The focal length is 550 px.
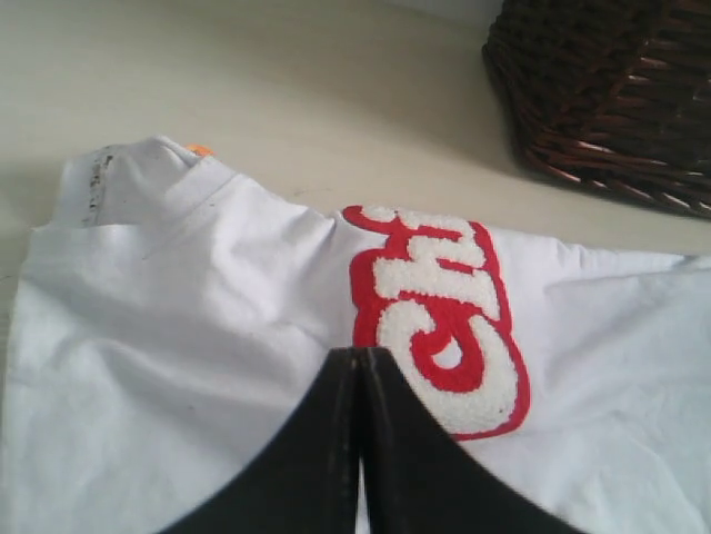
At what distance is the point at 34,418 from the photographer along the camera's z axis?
0.717ft

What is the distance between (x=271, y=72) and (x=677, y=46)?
0.294 m

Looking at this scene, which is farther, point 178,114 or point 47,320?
point 178,114

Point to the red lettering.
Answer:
(439, 317)

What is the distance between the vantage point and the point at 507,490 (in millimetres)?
67

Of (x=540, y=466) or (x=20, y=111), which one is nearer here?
(x=540, y=466)

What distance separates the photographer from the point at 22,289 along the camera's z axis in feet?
0.835

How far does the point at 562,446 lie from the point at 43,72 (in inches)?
15.76

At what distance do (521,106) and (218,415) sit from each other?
1.149 feet

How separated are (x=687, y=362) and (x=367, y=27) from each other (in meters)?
0.418

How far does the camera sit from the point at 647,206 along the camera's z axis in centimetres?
45.1

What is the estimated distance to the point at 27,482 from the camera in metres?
0.204

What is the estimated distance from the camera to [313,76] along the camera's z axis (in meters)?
0.471

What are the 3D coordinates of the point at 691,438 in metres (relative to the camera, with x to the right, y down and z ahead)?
(0.176, 0.102, 0.287)

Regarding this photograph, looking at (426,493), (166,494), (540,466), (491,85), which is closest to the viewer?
(426,493)

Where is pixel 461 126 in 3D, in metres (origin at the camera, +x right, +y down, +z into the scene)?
(0.093, -0.099, 0.470)

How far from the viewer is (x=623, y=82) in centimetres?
36.9

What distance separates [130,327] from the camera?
246 mm
